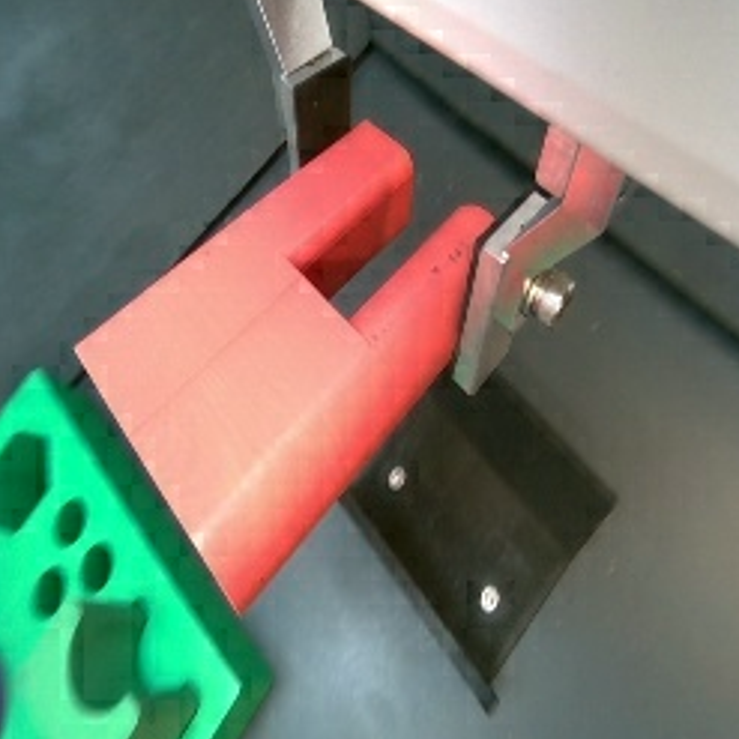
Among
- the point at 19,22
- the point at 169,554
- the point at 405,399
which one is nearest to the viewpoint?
the point at 405,399

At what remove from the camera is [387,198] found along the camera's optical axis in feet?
0.512

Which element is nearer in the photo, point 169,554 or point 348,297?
point 169,554

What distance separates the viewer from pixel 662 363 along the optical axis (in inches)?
11.82

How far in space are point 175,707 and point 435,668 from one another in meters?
0.142

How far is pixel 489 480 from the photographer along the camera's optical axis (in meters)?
0.292

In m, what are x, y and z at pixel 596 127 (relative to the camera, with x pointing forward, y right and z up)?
(0.065, 0.031, 0.025)

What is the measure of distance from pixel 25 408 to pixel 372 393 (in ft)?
1.022

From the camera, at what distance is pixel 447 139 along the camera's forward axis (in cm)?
38.0

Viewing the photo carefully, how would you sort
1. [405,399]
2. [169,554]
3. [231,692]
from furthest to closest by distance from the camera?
[169,554] > [231,692] > [405,399]

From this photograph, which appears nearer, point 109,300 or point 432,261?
point 432,261

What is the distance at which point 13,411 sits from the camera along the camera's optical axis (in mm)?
319

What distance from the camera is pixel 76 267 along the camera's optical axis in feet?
1.171

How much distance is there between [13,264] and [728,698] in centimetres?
49.8

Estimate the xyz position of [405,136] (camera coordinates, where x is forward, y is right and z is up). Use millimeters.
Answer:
(389, 30, 146)

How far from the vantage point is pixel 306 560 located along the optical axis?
1.001 ft

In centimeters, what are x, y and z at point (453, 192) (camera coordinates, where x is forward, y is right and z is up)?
(36.5, 6.5, 10.3)

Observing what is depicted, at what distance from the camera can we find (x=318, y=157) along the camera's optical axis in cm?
15.6

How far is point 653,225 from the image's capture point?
1.000 ft

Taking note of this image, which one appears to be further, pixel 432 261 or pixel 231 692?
pixel 231 692

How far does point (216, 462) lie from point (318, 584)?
21.7 cm

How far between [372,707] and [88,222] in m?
0.330

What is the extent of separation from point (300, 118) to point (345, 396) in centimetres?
7.7
